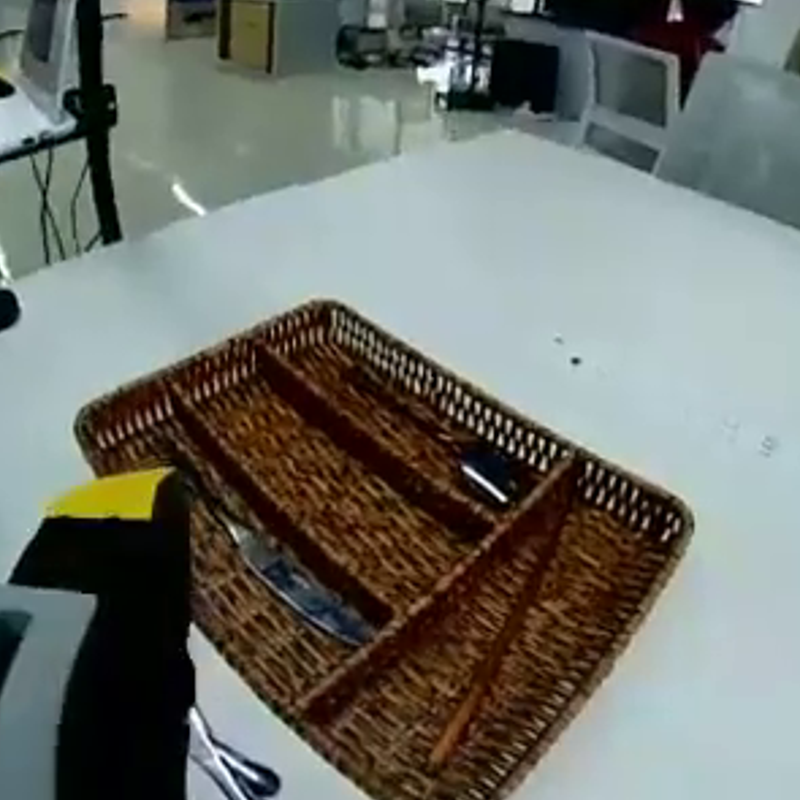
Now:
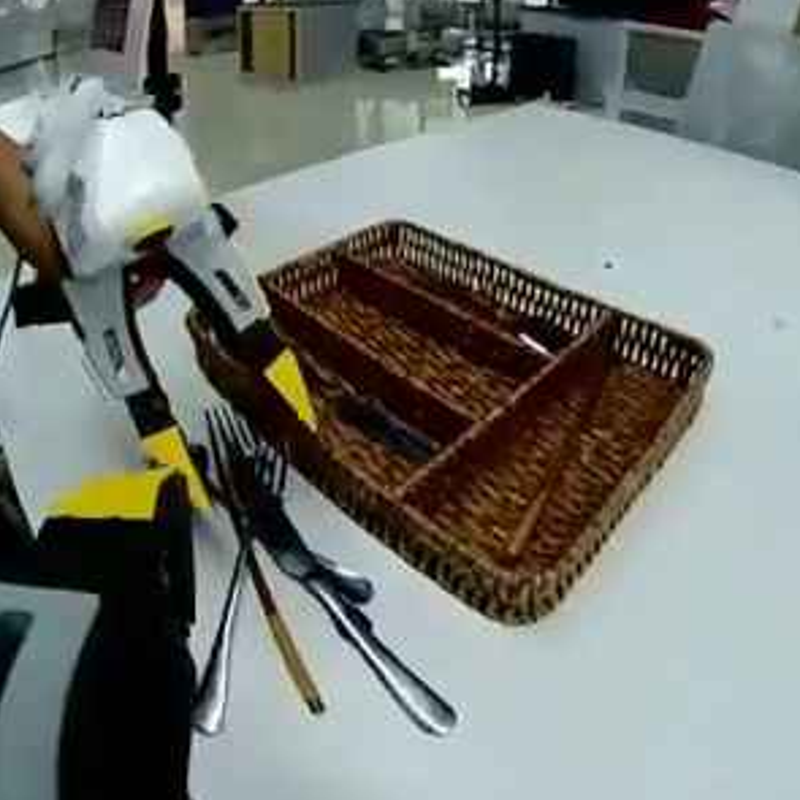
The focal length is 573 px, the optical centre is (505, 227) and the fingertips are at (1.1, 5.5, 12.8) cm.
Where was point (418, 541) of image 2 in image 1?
[327, 751]
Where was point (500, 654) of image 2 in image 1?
out of view
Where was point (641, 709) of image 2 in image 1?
out of view
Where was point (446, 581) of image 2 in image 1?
[361, 785]
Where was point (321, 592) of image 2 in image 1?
[220, 775]
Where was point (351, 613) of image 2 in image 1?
out of view
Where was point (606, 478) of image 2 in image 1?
[554, 667]
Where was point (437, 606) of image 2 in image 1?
out of view
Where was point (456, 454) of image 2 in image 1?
[375, 649]
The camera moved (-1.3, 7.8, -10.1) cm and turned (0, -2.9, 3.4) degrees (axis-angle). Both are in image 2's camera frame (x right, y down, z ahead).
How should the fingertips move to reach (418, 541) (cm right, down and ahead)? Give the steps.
In image 1: (327, 751)
Lens distortion: too large to triangulate
Depth by eye ≈ 27.2 cm
Right of the camera ≈ -4.7 cm
Down from the camera ≈ 16.9 cm
Offset = (right, down, depth) − fingertips = (-4.7, 16.9, 27.2) − (1.1, 5.5, 12.8) = (-5.8, 11.4, 14.4) cm
If I closed now, would that point be between the fingertips? no
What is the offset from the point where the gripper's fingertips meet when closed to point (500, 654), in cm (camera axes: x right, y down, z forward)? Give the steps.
In image 1: out of view, so can't triangulate
Depth by eye ≈ 23.5 cm
Right of the camera ≈ -0.3 cm
Down from the camera ≈ 22.1 cm
Offset = (right, down, depth) − fingertips = (-0.3, 22.1, 23.5) − (1.1, 5.5, 12.8) = (-1.4, 16.6, 10.7) cm
If I closed now, would that point be between the fingertips? no
